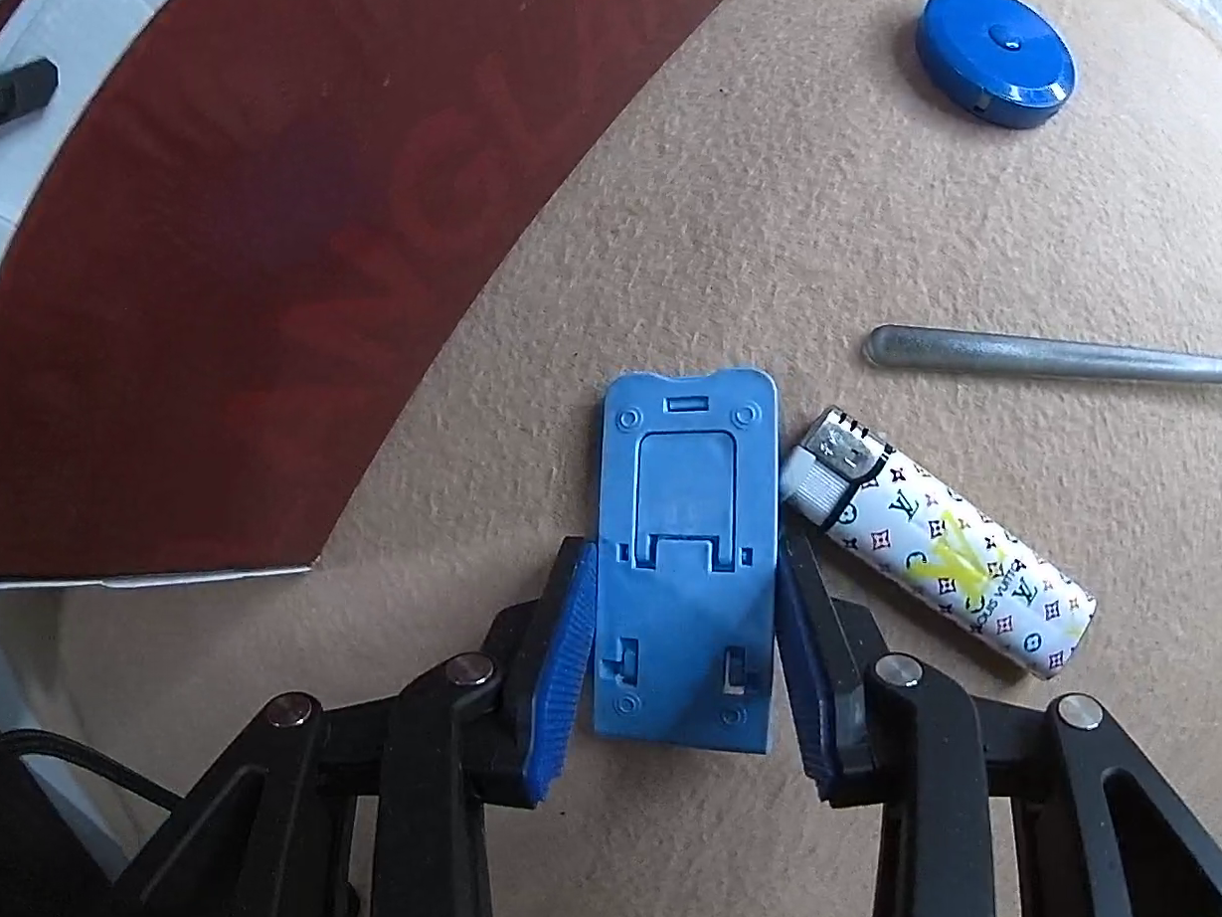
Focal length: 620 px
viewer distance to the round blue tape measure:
135 mm.
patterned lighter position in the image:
(948, 556)
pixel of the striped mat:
Not visible.
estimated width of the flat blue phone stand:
34 mm.
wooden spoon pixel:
Wooden spoon not found.
